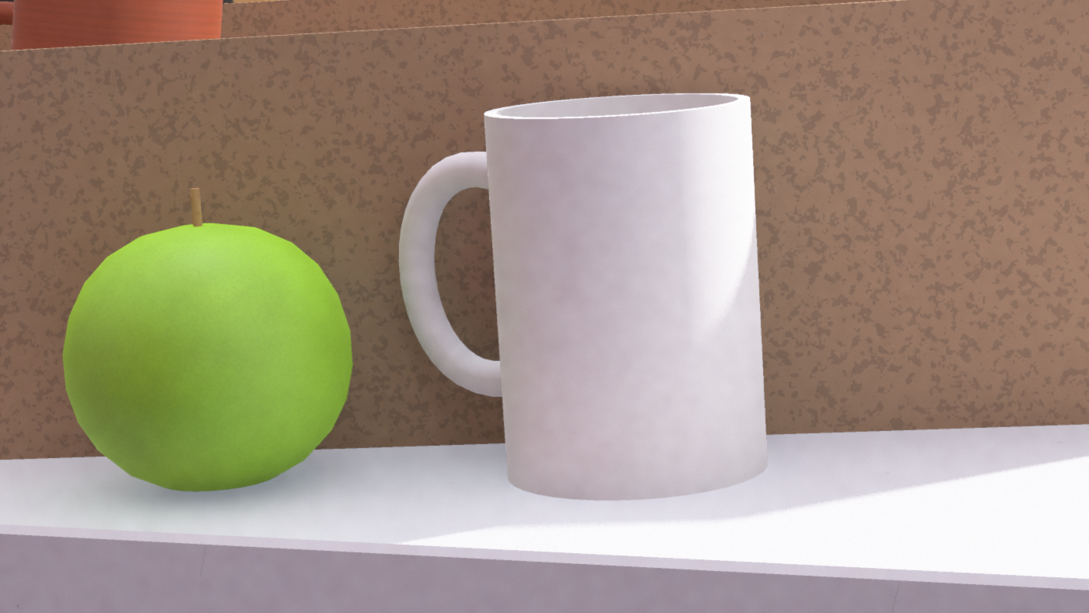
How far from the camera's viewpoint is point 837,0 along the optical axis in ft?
3.480

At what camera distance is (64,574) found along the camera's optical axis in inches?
24.95

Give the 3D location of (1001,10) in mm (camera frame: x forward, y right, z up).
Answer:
(665, 124, 81)

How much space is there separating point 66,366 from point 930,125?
0.244 metres

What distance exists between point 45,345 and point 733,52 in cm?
21.8

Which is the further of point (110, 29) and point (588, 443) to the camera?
point (110, 29)

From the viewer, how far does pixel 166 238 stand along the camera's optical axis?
0.650m

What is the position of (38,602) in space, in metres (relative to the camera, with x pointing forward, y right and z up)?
(0.639, -0.132, -0.077)

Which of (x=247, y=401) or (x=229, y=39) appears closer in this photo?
(x=247, y=401)

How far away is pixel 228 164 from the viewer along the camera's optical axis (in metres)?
0.700

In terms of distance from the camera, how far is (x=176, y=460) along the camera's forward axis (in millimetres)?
638

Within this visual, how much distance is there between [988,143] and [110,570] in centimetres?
26.3

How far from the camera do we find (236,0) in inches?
56.95

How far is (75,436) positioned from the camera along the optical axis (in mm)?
720

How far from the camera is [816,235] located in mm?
682

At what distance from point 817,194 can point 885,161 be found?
0.021 meters

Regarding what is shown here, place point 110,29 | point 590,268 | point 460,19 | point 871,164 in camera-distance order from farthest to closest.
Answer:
1. point 460,19
2. point 110,29
3. point 871,164
4. point 590,268
